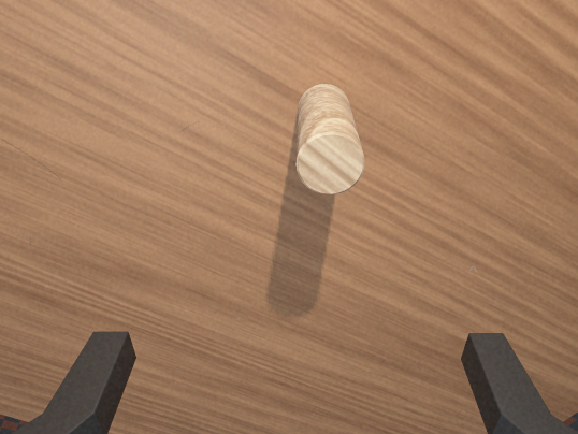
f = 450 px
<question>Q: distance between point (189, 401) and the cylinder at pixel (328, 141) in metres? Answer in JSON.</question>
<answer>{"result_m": 0.277}</answer>
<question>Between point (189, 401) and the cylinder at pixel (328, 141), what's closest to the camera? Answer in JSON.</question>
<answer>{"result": "cylinder at pixel (328, 141)"}</answer>
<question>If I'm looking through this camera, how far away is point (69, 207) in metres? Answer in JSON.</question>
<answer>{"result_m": 0.268}</answer>
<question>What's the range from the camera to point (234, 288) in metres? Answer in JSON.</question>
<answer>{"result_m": 0.297}</answer>
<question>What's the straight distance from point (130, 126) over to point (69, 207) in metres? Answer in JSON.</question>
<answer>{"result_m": 0.068}</answer>
